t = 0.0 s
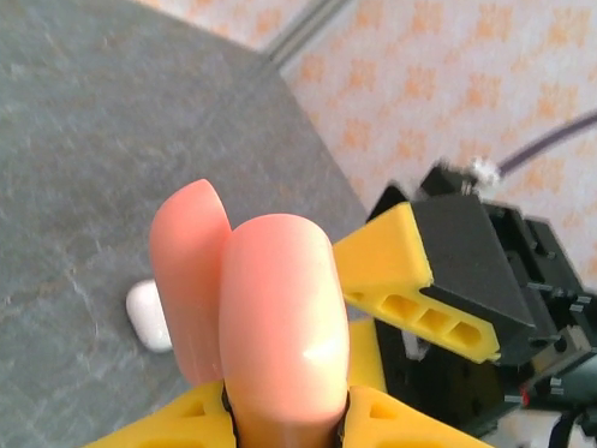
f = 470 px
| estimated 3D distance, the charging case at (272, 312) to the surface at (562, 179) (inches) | 26.5 |
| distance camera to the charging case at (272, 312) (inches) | 2.7 |
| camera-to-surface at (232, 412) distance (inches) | 3.0 |
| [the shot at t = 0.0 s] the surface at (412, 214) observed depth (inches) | 6.5 |
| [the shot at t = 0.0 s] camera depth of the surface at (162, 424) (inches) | 2.9 |
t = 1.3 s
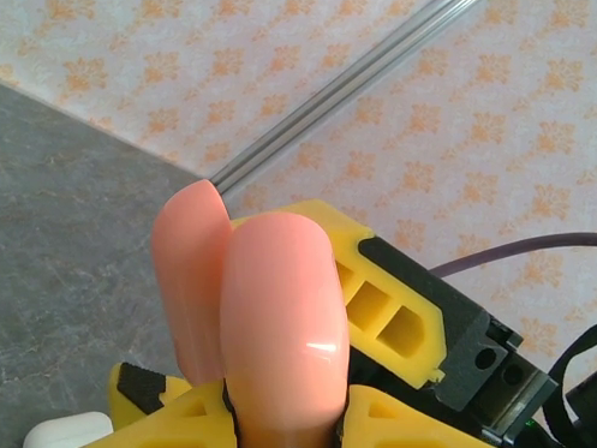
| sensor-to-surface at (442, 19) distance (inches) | 29.9 |
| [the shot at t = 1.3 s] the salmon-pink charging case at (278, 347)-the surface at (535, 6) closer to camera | salmon-pink charging case at (278, 347) |
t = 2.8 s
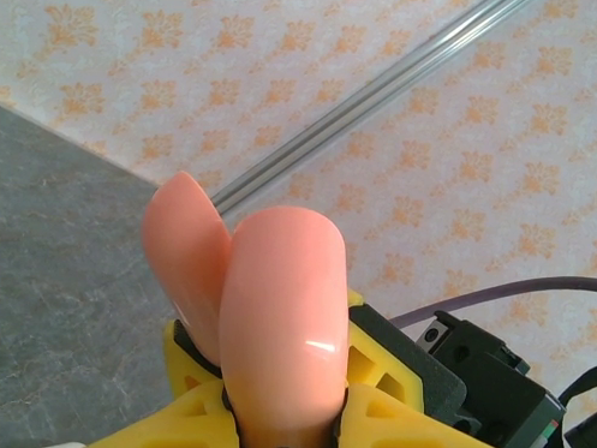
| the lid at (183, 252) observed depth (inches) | 3.5 |
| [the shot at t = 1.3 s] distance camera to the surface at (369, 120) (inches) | 31.2 |
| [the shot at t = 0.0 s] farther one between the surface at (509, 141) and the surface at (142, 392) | surface at (509, 141) |
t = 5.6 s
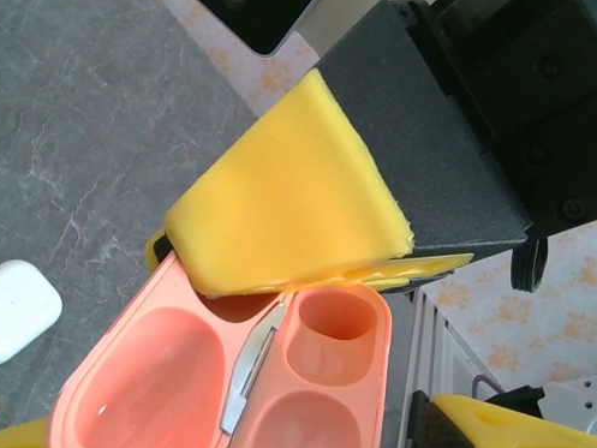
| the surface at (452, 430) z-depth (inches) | 2.9 |
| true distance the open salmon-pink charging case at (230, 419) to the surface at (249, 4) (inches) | 4.8 |
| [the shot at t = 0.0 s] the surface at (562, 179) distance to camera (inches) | 25.0 |
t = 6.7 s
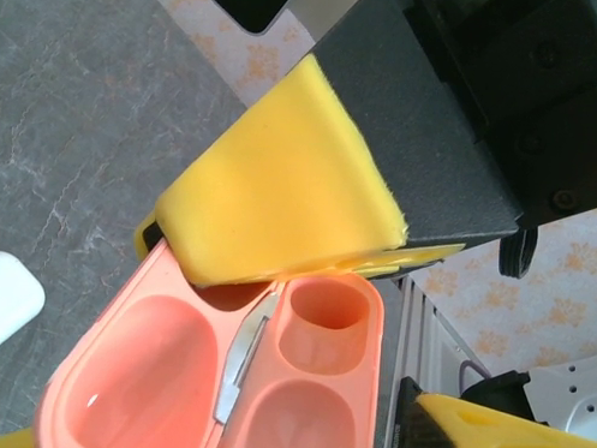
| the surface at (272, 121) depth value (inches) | 3.0 |
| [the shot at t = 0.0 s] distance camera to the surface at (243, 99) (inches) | 24.0 |
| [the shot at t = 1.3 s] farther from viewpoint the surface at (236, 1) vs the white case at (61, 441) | surface at (236, 1) |
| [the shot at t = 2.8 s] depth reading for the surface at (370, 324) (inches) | 4.6 |
